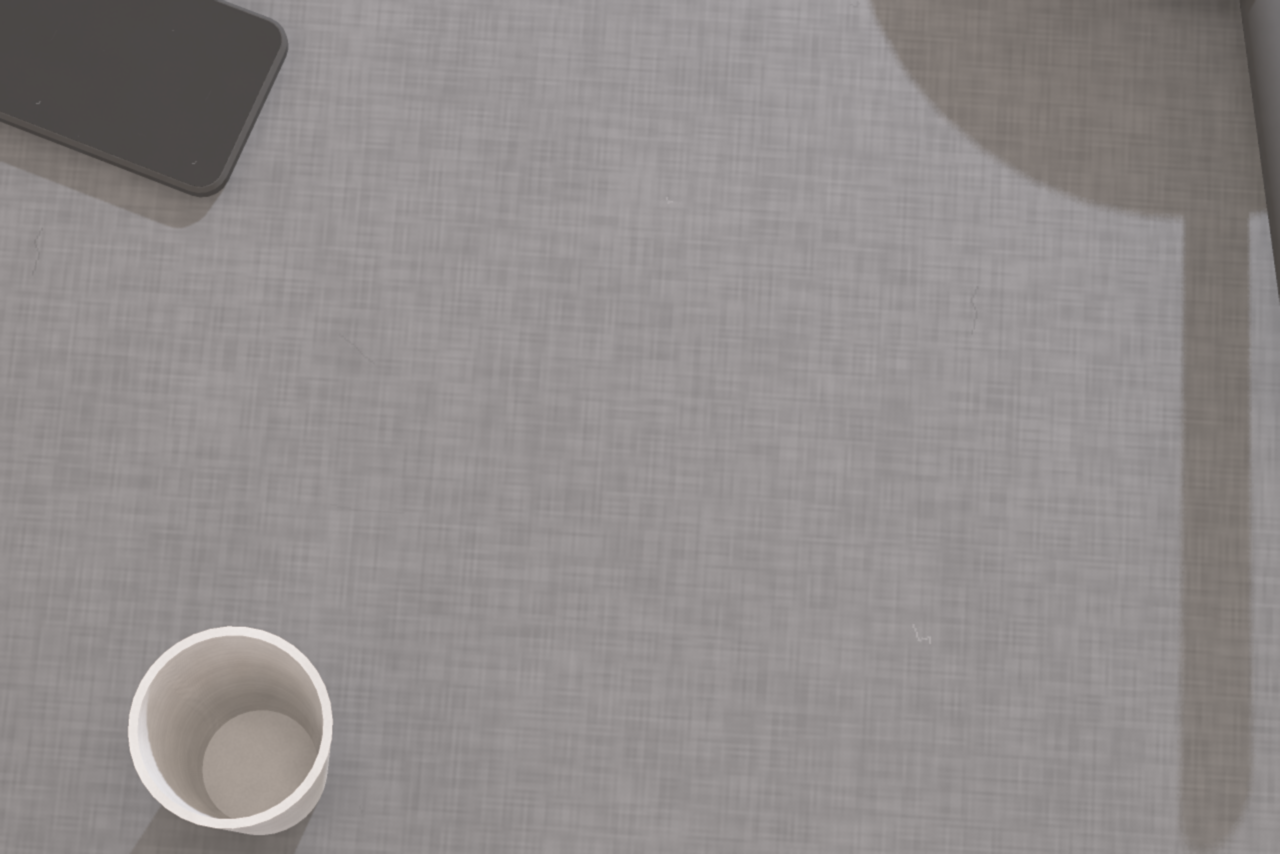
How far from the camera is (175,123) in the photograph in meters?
1.169

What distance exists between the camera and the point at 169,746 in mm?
1064

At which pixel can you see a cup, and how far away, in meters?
(233, 731), 1.110 meters

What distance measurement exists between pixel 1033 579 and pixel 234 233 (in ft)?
1.076

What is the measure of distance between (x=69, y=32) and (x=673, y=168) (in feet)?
0.781

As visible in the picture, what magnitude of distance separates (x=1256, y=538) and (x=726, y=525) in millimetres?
196

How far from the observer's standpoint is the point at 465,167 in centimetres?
117.3

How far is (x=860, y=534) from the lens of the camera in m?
1.135

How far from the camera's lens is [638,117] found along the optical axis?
1179 mm

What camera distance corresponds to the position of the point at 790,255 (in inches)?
45.81

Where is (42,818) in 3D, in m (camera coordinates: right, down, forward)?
(-0.215, 0.141, 1.106)

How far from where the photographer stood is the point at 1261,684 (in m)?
1.120

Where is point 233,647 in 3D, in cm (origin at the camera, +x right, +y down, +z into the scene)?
(-13.9, 7.5, 104.5)

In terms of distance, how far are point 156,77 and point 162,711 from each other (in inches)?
10.35

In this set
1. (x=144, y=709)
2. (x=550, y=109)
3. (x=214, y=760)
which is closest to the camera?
(x=144, y=709)

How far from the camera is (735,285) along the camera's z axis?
1.160 meters

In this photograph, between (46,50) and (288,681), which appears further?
(46,50)

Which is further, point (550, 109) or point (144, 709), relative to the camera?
point (550, 109)
